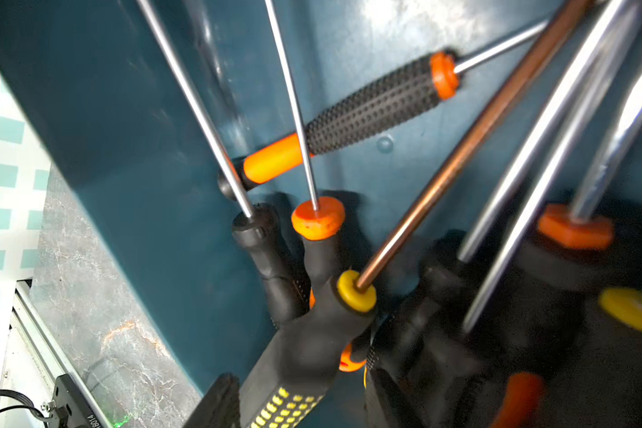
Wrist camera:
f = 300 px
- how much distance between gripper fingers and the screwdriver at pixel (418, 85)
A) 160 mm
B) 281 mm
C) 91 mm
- C) 91 mm
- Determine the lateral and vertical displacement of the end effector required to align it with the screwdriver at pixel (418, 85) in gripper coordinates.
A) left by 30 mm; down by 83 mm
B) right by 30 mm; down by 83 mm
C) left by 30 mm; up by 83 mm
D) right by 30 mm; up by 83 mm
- D) right by 30 mm; up by 83 mm
